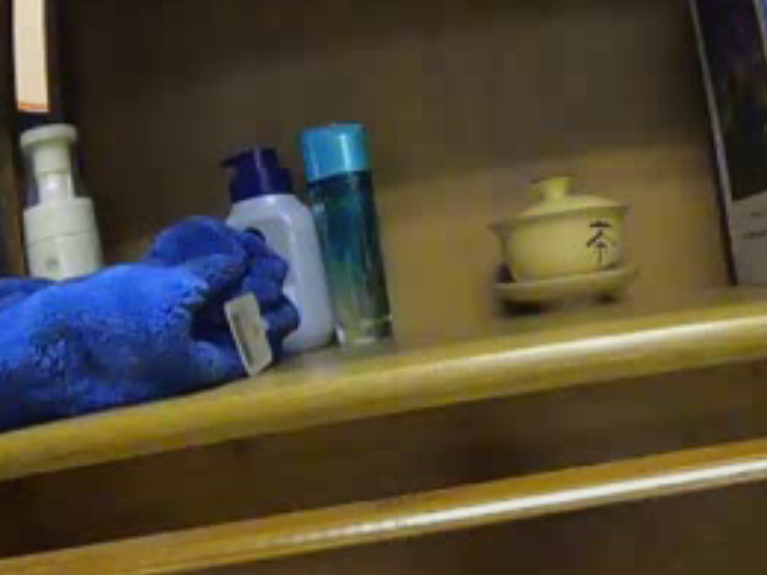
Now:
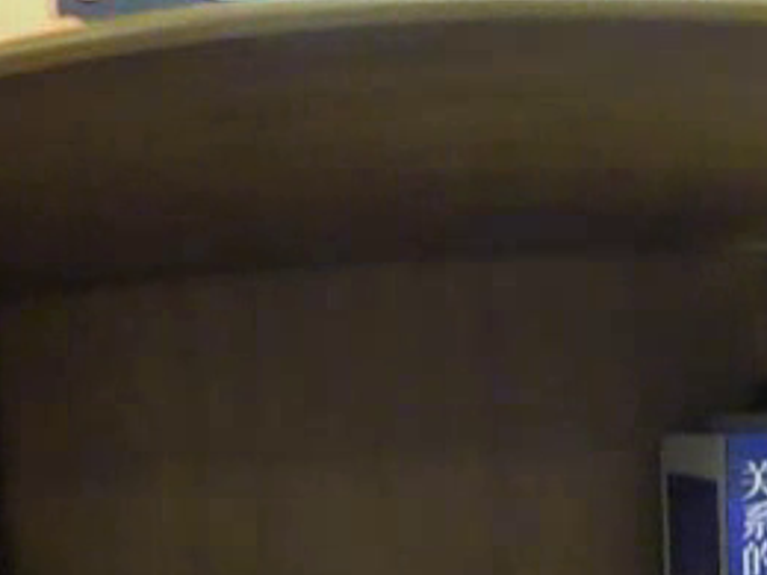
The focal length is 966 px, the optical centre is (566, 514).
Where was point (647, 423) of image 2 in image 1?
out of view
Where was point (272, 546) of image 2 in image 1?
[338, 115]
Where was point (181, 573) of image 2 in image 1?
[251, 152]
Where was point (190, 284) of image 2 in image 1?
out of view
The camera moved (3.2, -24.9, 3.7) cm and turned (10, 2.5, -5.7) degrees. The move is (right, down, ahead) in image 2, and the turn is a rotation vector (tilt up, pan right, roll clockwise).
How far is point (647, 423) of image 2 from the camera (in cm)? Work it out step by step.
Same point in image 1: out of view, so can't triangulate
Depth ≈ 62.6 cm
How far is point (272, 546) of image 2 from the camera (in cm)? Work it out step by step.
Same point in image 1: (338, 115)
Lens distortion: too large to triangulate
Depth ≈ 61.0 cm
